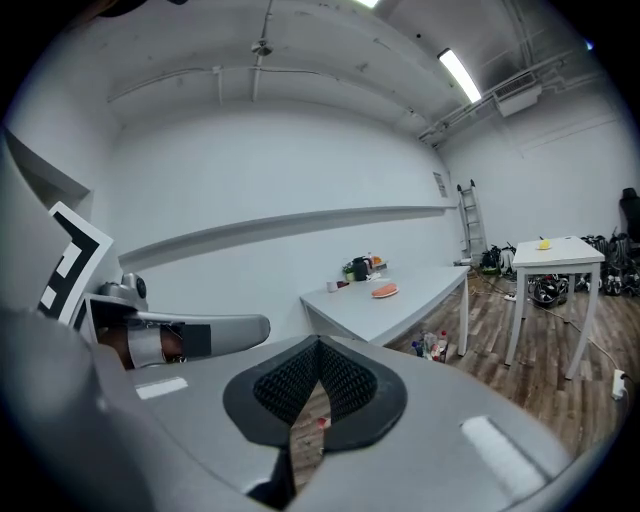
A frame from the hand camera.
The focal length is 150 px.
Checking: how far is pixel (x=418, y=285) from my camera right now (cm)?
~81.1 cm
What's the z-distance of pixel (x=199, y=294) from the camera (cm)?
~108.2 cm
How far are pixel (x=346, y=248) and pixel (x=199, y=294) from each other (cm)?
~148.6 cm
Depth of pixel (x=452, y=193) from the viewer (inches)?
~102.9 in
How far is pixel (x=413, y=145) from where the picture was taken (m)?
~2.222 m
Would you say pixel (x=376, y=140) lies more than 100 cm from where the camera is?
Yes
